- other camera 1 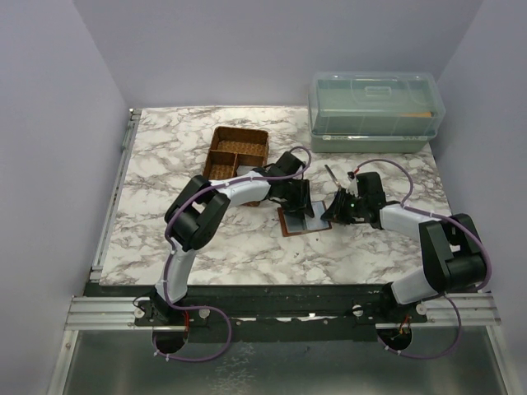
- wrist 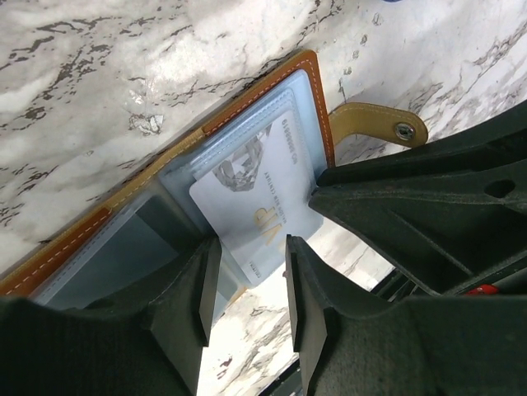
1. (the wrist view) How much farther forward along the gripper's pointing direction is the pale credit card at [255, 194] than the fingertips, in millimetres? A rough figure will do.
about 14 millimetres
